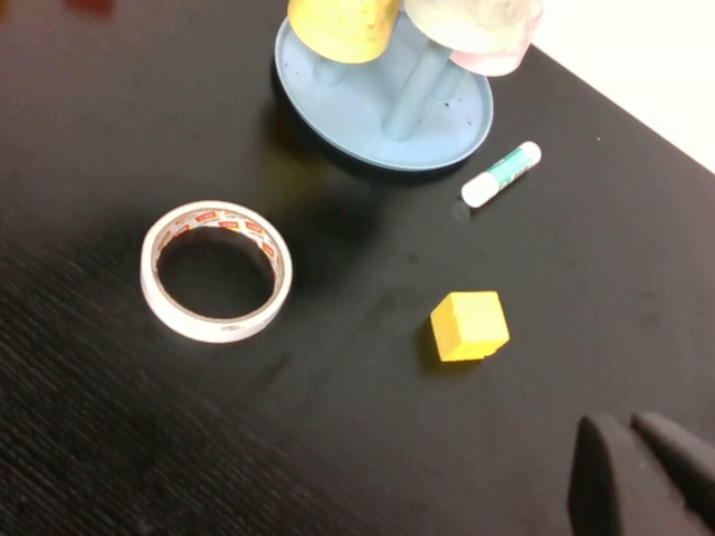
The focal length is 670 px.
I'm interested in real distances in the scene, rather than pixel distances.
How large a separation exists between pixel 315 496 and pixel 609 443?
32.5cm

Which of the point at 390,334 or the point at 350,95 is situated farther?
the point at 350,95

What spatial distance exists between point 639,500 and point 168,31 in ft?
1.701

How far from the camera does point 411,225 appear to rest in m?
0.526

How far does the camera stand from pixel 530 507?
452mm

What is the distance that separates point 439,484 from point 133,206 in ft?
0.885

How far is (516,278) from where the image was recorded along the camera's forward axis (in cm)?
53.9

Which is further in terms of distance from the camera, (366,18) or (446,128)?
(446,128)

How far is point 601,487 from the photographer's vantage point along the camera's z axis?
97 millimetres

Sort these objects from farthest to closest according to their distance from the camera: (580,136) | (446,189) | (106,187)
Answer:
(580,136)
(446,189)
(106,187)

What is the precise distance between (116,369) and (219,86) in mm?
237

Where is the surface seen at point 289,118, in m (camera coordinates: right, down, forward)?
(-0.046, -0.123, 0.530)

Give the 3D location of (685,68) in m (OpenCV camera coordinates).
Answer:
(0.325, -0.200, 0.657)

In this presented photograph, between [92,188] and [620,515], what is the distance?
0.419m

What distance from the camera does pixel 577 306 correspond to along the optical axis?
1.795 feet

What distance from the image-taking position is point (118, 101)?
480mm

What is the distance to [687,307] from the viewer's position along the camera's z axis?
58.9cm

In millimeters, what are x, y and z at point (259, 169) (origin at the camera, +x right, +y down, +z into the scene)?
(-66, -79, 498)

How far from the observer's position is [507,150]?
60.4cm

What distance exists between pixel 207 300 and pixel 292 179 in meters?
0.123

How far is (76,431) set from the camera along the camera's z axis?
1.211ft

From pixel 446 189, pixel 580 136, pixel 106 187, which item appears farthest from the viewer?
pixel 580 136

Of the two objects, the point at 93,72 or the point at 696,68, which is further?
the point at 696,68
